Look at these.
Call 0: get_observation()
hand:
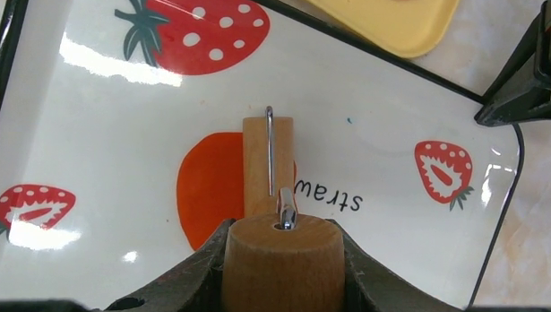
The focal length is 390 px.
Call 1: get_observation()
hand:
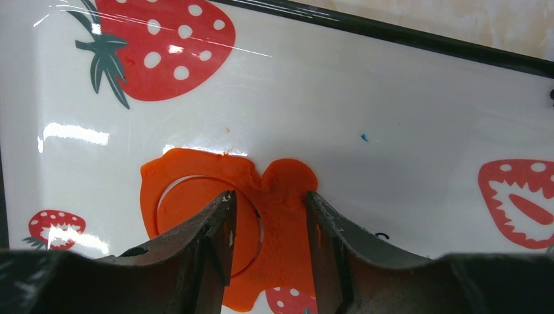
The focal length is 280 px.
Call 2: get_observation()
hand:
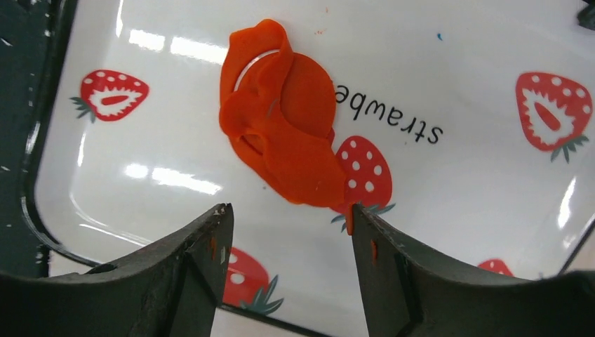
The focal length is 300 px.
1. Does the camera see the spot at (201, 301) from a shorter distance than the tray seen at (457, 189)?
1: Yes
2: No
1: Yes
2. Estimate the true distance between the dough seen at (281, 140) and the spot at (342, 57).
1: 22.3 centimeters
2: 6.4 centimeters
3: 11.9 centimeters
2: 6.4 centimeters
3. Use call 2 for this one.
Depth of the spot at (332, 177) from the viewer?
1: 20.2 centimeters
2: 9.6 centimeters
1: 20.2 centimeters
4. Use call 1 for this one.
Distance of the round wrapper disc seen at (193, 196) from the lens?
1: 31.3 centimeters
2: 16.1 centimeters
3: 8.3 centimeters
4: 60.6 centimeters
2: 16.1 centimeters
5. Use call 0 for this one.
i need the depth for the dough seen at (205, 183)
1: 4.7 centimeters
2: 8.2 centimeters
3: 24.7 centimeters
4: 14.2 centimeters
3: 24.7 centimeters
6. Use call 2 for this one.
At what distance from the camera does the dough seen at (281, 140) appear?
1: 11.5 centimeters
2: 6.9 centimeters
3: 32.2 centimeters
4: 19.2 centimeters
4: 19.2 centimeters
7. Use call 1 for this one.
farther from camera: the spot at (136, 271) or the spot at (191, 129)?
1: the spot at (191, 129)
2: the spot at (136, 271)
1: the spot at (191, 129)
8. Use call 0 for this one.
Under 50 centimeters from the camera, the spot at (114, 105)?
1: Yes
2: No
1: Yes
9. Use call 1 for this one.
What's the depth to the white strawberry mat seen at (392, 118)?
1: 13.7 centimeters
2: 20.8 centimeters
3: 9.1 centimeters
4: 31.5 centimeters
1: 13.7 centimeters
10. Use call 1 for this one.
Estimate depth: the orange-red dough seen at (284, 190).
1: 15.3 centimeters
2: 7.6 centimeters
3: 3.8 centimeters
1: 15.3 centimeters
